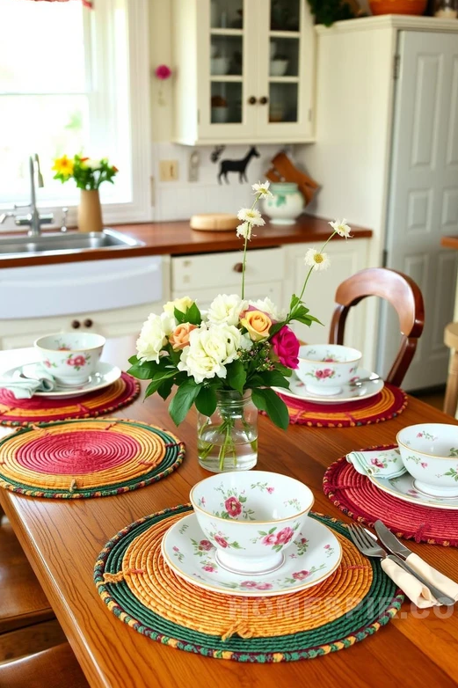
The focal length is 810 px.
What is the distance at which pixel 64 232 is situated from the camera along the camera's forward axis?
3.66 meters

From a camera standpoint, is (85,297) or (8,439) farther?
(85,297)

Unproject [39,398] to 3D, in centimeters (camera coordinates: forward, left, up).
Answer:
(178, 42, -12)

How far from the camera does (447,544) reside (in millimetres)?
1171

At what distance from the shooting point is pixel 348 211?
3946mm

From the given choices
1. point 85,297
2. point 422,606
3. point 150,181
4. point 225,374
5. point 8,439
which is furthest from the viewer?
point 150,181

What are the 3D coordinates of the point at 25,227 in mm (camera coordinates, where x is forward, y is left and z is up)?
(3756, 947, 541)

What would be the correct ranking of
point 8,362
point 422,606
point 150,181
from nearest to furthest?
1. point 422,606
2. point 8,362
3. point 150,181

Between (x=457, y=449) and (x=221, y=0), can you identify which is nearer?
(x=457, y=449)

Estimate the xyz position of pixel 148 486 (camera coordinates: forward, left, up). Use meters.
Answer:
(1.38, 0.14, -0.24)

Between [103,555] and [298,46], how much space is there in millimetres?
3273

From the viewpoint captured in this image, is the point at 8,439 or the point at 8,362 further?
the point at 8,362

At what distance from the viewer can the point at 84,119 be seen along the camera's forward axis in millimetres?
3905

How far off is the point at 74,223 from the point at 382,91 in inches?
60.6

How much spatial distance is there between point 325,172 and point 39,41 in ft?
4.92

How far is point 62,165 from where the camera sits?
11.5 ft

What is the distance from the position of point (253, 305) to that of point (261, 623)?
58 centimetres

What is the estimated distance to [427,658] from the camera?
3.05ft

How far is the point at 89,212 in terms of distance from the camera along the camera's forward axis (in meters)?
3.63

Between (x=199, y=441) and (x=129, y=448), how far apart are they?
6.0 inches

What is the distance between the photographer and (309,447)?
154cm

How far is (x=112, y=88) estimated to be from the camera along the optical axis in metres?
3.89

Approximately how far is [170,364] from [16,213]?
2.56m
